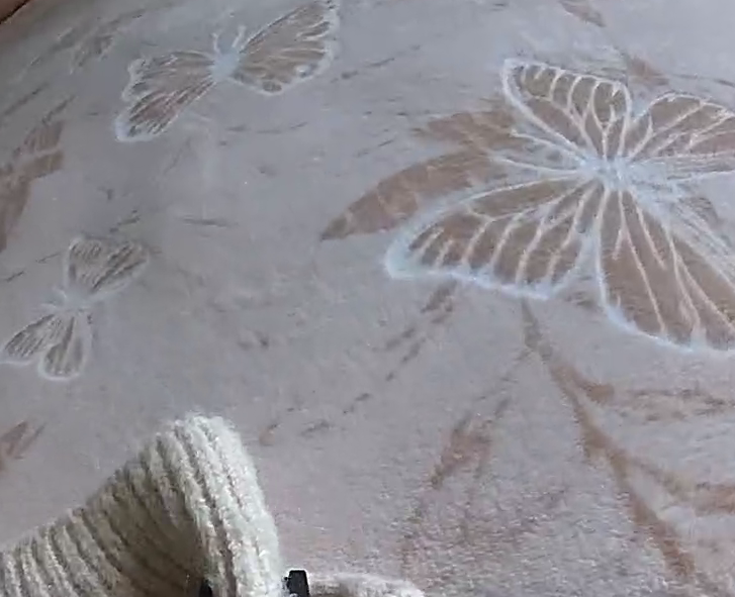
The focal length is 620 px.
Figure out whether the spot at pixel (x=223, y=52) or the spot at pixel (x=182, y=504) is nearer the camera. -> The spot at pixel (x=182, y=504).
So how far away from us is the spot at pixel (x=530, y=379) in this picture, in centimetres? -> Approximately 13.9 cm.
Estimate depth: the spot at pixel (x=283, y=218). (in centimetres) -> Approximately 20.1 cm.
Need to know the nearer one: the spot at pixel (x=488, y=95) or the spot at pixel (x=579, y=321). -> The spot at pixel (x=579, y=321).
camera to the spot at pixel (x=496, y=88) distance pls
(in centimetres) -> Approximately 22.2 cm.
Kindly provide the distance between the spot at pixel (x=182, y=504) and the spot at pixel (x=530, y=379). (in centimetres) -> Approximately 8.1 cm.
